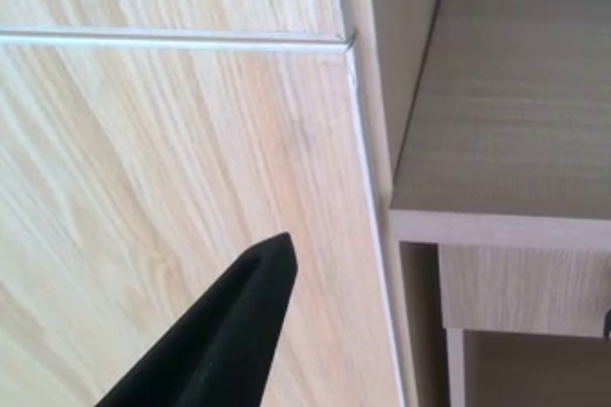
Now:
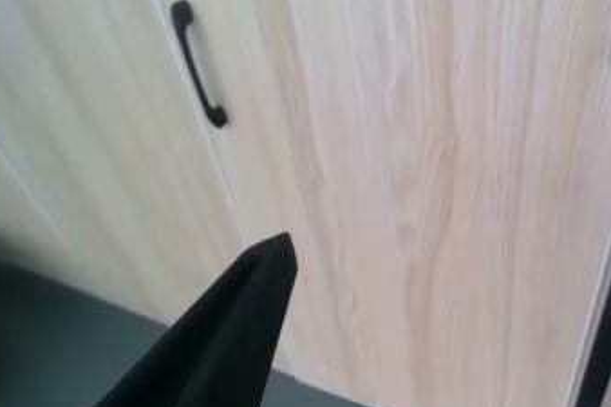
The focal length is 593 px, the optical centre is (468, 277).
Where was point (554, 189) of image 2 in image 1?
[307, 286]
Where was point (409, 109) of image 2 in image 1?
[102, 234]
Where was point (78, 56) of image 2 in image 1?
out of view
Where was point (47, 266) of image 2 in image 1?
out of view
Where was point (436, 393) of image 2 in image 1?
out of view
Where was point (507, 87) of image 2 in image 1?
[204, 194]
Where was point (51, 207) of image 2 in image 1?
out of view
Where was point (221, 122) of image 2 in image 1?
out of view
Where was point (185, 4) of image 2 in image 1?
out of view
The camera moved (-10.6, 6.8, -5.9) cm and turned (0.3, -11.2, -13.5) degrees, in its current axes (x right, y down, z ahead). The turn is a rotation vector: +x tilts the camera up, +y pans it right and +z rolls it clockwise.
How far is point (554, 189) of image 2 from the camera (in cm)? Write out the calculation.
Match in image 1: (307, 286)
Lens distortion: small
With the camera's turn undone = (307, 286) rotated by (-0.3, 11.2, 13.5) degrees = (428, 265)
Disparity in x = 428 - 554 = -126 px
Pixels from centre = 428 - 468 = -40 px
Depth = (focal length * move right - pixels from centre * move ahead) / disparity = (593 * (-10.6) - (-40) * (-5.9)) / (-126) = (-6285.8 - 236) / (-126) = -6521.8 / (-126) = 51.8 cm
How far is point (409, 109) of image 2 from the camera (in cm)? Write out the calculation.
Match in image 1: (102, 234)
Lens distortion: small
With the camera's turn undone = (102, 234) rotated by (-0.3, 11.2, 13.5) degrees = (263, 177)
Disparity in x = 263 - 409 = -146 px
Pixels from centre = 263 - 468 = -205 px
Depth = (focal length * move right - pixels from centre * move ahead) / disparity = (593 * (-10.6) - (-205) * (-5.9)) / (-146) = (-6285.8 - 1209.5) / (-146) = -7495.3 / (-146) = 51.3 cm
